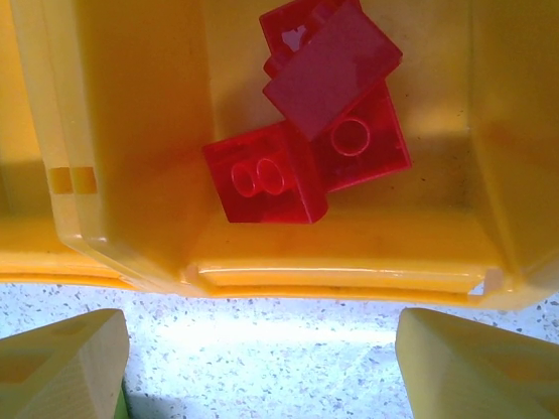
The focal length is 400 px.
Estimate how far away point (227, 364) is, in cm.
19.6
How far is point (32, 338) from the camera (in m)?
0.074
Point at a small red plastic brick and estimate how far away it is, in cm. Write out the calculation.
Pixel: (264, 169)
Opposite edges: (250, 131), (280, 221)
Size in pixels = sqrt((280 - 250)**2 + (221 - 131)**2) = 95 px
Real size ~ 3.1 cm
Distance = focal length * real size / size in pixels = 400 * 3.1 / 95 = 13.1 cm
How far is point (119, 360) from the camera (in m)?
0.088
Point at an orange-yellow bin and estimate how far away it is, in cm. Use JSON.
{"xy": [118, 46], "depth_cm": 10.5}
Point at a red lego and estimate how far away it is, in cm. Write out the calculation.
Pixel: (344, 56)
Opposite edges: (279, 110), (371, 22)
Size in pixels = sqrt((371 - 279)**2 + (110 - 22)**2) = 127 px
Real size ~ 3.1 cm
Distance = focal length * real size / size in pixels = 400 * 3.1 / 127 = 9.8 cm
